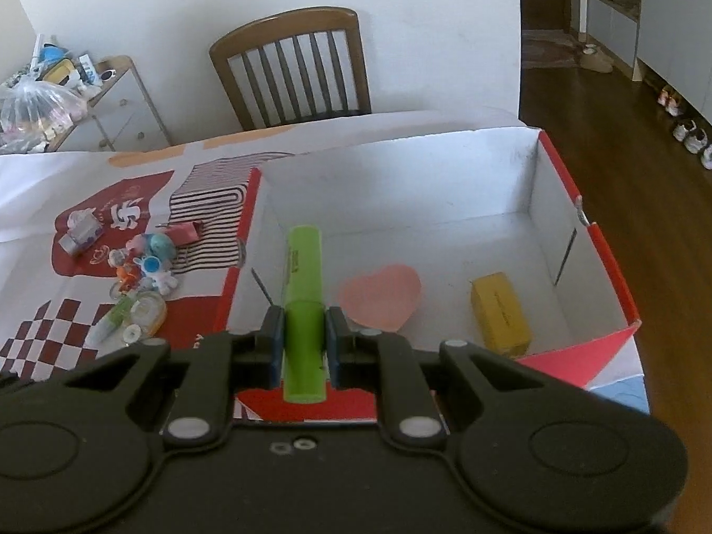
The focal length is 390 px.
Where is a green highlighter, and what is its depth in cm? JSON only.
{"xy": [303, 381], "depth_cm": 11.9}
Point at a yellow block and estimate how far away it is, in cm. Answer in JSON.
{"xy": [502, 321], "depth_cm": 27.0}
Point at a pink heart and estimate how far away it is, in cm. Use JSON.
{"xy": [380, 300], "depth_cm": 32.6}
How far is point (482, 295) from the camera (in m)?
0.29
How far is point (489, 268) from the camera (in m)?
0.34
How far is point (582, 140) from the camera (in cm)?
146.9
